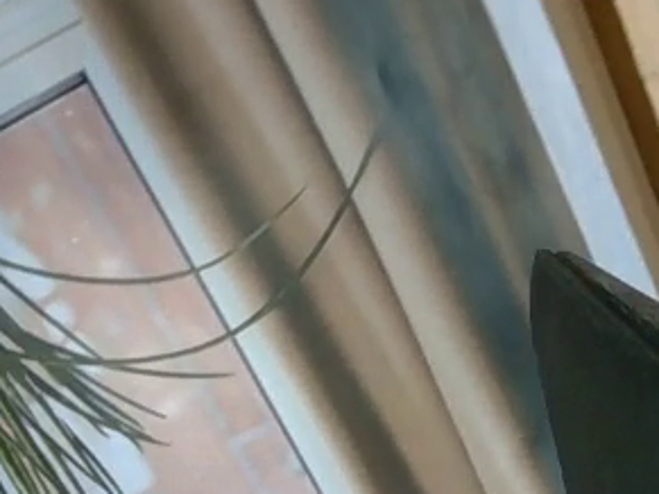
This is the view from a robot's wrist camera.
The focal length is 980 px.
Between pixel (397, 273) and pixel (30, 118), the more distant from the lens is pixel (397, 273).
Pixel (218, 284) and pixel (46, 354) are 51 mm apart.
When pixel (334, 483) and pixel (46, 354) are compared by camera distance, the farther is pixel (334, 483).
Pixel (435, 402) has a depth from the camera of 313 mm.
Pixel (571, 236) is at a depth of 319 mm.
The camera sees pixel (218, 284) at a depth of 276 mm.
